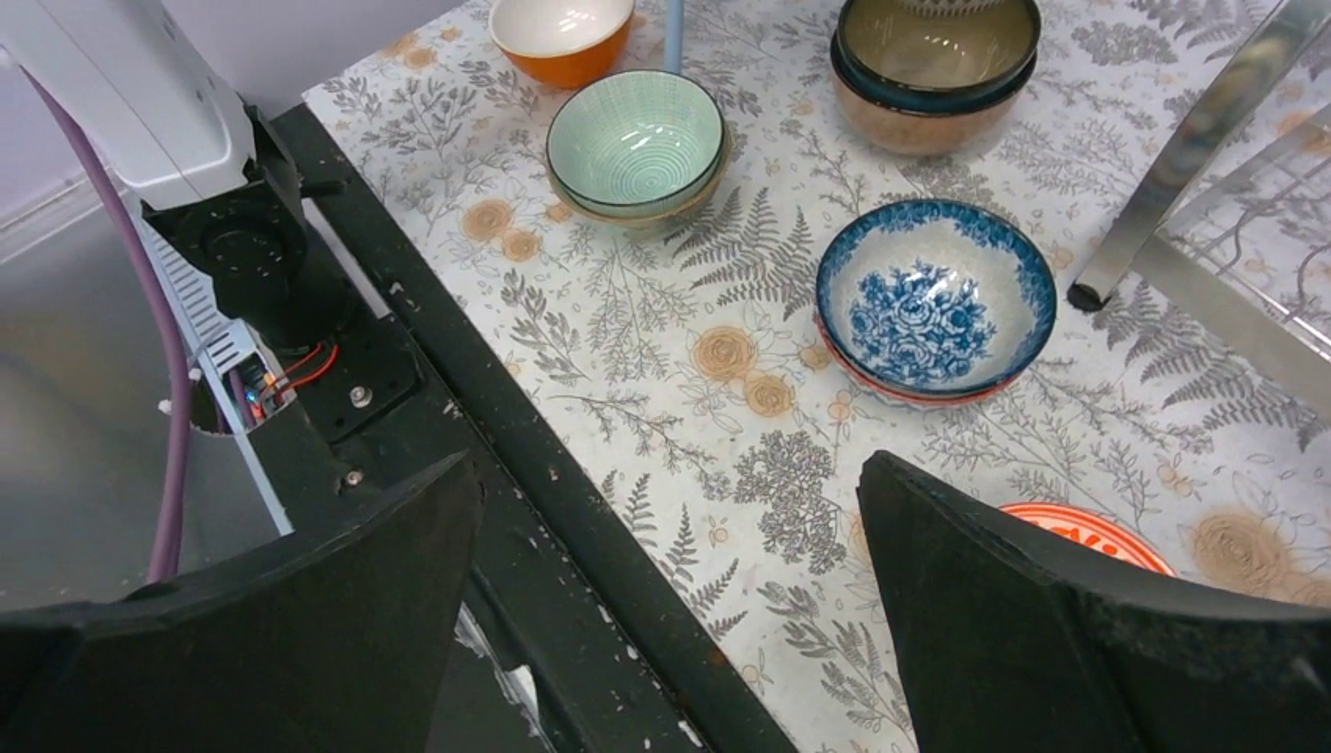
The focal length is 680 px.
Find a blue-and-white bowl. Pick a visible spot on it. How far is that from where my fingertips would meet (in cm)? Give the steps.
Where the fingertips would meet: at (668, 468), depth ≈ 14.9 cm
Blue-and-white bowl: at (936, 297), depth ≈ 39.7 cm
Ahead = object depth - fingertip depth = 39.7 - 14.9 = 24.8 cm
Right of the fingertips ≈ 15.6 cm
Down from the fingertips ≈ -6.9 cm
Straight-line distance = sqrt(ahead^2 + right^2 + down^2) = sqrt(24.8^2 + 15.6^2 + (-6.9)^2) = 30.1 cm
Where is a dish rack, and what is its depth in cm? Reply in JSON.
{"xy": [1269, 223], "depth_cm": 42.7}
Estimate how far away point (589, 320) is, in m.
0.455
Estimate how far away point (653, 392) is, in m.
0.424
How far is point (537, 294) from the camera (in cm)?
47.1
